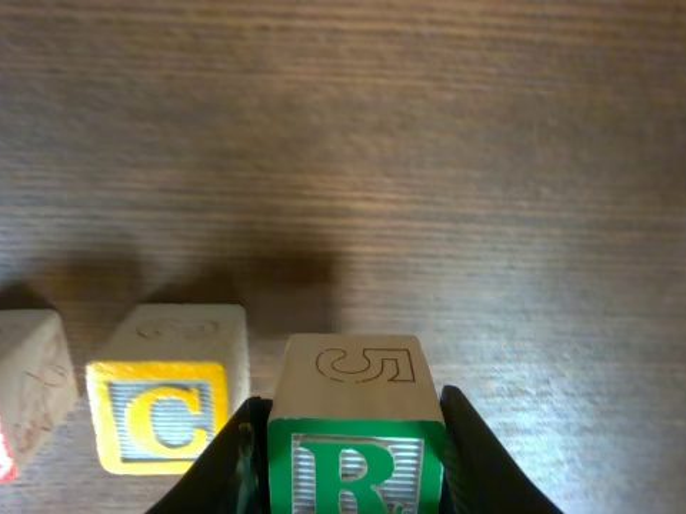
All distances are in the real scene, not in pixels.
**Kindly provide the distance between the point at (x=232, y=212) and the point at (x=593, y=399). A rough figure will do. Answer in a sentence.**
The point at (x=232, y=212) and the point at (x=593, y=399) sit about 5 in from each other.

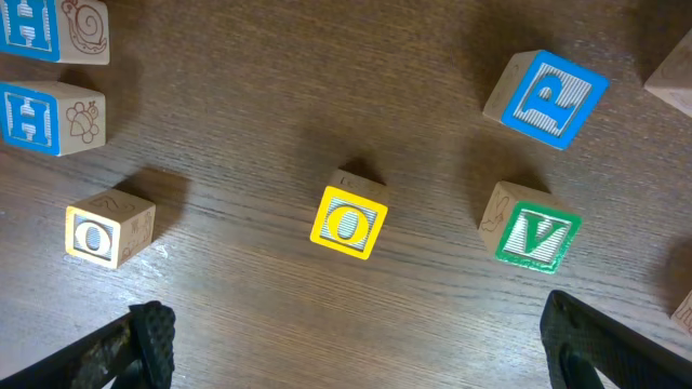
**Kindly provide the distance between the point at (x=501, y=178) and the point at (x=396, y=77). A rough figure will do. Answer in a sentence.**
The point at (x=501, y=178) and the point at (x=396, y=77) sit about 3 in from each other.

